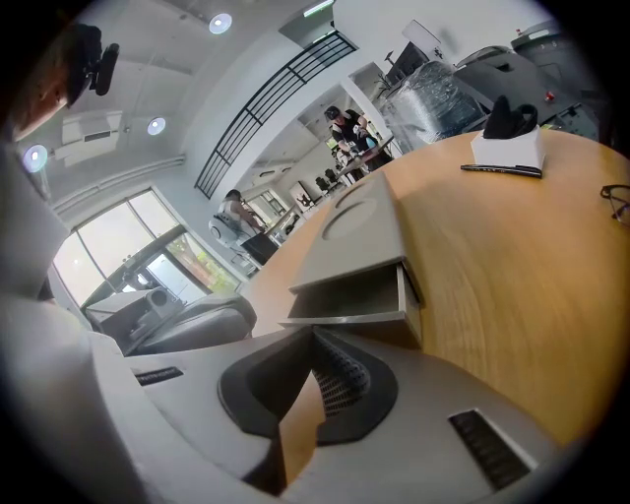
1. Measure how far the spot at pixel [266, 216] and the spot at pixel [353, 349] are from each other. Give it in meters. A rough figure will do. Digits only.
6.2
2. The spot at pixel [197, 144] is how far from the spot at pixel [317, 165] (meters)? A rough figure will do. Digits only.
4.6
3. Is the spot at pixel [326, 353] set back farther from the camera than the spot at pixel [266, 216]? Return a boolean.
false
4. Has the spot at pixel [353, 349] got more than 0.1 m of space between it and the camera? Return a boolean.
false
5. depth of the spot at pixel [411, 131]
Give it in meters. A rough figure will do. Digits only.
0.8
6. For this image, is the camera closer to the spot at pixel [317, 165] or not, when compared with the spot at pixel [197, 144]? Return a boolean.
false
